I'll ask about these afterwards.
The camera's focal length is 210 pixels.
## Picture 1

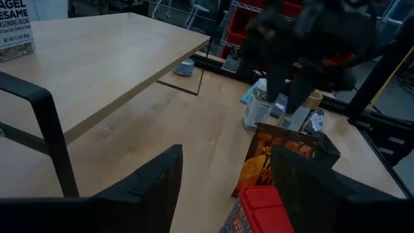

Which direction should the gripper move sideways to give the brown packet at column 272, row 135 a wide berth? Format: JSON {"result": "left"}
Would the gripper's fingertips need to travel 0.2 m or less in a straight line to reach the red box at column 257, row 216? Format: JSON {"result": true}
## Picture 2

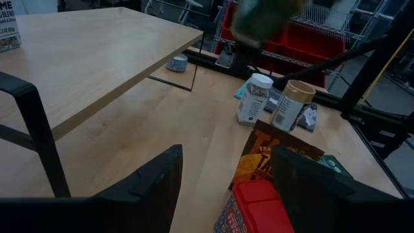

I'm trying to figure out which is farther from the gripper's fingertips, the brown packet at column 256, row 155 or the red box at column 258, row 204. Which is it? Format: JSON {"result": "brown packet"}
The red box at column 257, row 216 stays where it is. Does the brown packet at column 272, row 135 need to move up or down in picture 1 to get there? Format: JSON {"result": "down"}
